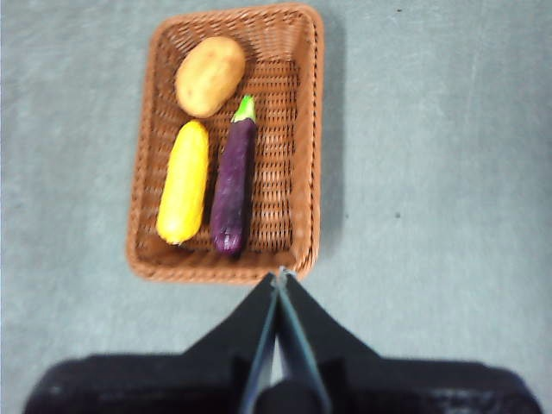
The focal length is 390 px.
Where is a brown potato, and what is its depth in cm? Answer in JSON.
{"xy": [209, 75], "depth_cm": 40.5}
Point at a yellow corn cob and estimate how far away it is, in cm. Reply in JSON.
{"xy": [183, 181], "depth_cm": 40.0}
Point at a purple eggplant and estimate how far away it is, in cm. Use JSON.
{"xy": [231, 181], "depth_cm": 39.4}
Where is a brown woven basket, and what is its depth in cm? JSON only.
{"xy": [297, 129], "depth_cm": 41.8}
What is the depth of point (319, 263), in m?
0.413
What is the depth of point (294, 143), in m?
0.431
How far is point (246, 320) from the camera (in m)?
0.093
